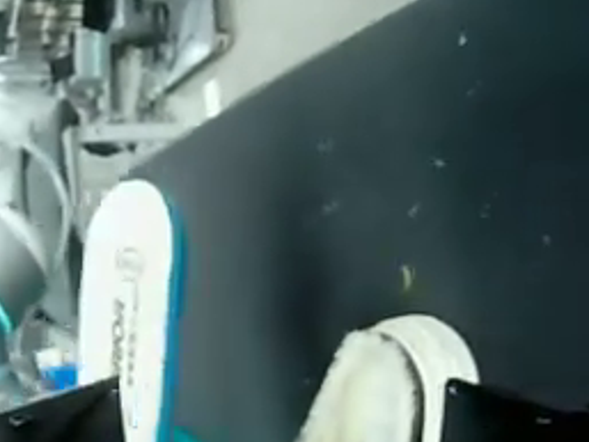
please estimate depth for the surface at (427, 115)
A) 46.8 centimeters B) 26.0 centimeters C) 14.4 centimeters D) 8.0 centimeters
B) 26.0 centimeters
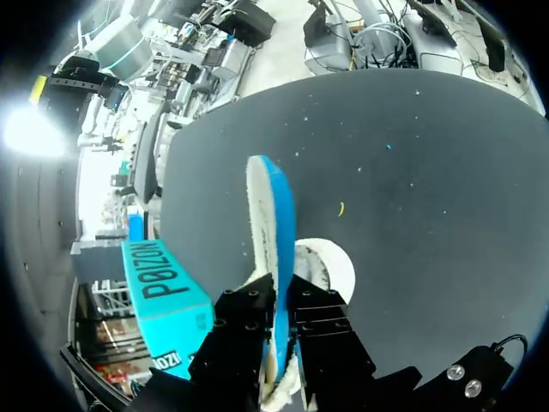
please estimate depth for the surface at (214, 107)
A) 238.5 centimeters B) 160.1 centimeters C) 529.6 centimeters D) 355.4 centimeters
B) 160.1 centimeters
